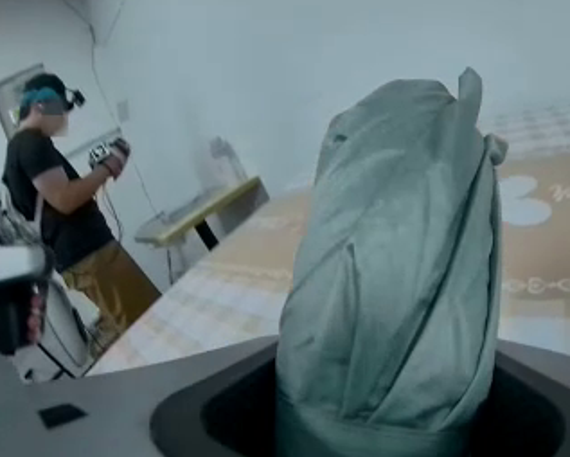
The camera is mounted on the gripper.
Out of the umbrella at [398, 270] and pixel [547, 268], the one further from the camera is pixel [547, 268].
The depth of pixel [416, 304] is 7 cm.
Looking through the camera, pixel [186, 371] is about 8 cm away.
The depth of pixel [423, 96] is 9 cm.
